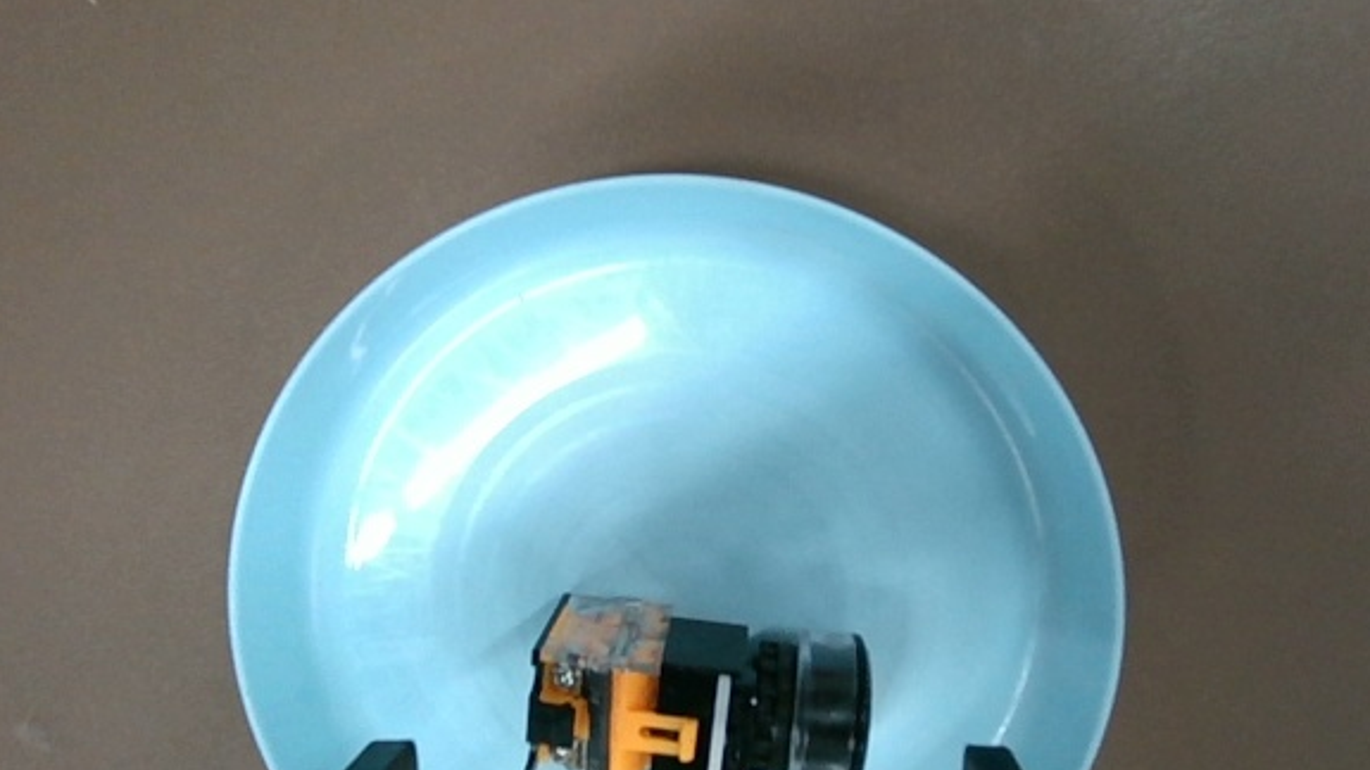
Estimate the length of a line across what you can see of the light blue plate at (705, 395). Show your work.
Real size ≈ 18.2 cm
Edges: (231, 591), (1121, 591)
Size in pixels = 1121 - 231 = 890 px
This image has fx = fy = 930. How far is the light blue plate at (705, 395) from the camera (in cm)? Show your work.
Distance from the camera = focal length · real size / size in pixels = 930 · 18.2 / 890 = 19.0 cm
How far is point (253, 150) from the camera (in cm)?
19.0
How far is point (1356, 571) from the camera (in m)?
0.20
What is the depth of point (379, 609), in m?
0.20
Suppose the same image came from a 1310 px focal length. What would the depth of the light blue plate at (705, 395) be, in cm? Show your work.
Distance from the camera = focal length · real size / size in pixels = 1310 · 18.2 / 890 = 26.8 cm
